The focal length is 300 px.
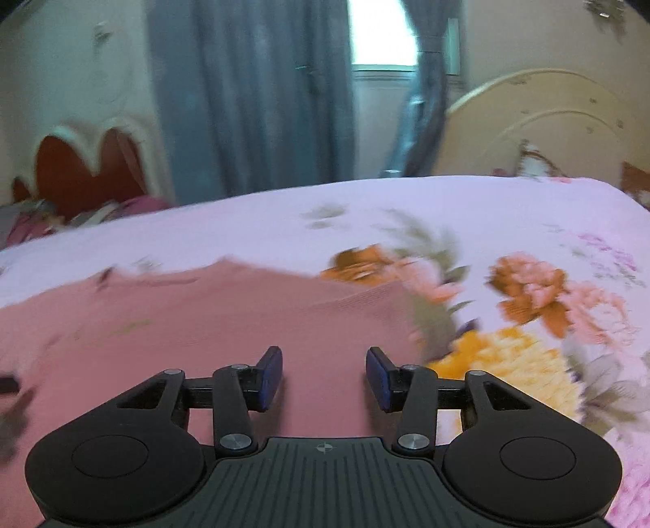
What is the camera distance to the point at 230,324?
22.3 cm

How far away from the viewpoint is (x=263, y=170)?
118.2 centimetres

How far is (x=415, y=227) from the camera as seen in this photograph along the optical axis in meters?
0.321

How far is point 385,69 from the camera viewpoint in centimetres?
100.2

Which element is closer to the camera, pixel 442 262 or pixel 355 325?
pixel 355 325

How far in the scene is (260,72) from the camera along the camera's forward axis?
93.3 centimetres

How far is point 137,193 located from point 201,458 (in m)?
1.576

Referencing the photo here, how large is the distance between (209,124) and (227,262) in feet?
3.419

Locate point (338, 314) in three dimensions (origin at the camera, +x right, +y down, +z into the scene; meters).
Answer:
(0.009, 0.026, 0.222)

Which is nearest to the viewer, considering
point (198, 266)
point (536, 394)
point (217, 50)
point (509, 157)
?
point (536, 394)

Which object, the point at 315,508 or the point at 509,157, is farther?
the point at 509,157

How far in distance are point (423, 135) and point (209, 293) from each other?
1060mm

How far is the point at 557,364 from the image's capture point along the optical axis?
165mm

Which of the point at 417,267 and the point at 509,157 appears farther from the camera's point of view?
the point at 509,157

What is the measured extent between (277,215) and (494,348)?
0.938 ft

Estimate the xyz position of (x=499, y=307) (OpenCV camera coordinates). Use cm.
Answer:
(14.2, 2.3, 21.9)

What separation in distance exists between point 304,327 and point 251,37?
1.162m

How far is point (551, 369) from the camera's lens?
6.44 inches

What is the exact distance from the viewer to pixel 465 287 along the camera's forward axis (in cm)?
24.3

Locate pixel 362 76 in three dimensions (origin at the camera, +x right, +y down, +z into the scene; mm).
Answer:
(147, -812, 1014)

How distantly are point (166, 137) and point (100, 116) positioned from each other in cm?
49.5

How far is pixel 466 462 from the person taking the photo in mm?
47

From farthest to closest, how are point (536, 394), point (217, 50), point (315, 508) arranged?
point (217, 50), point (536, 394), point (315, 508)
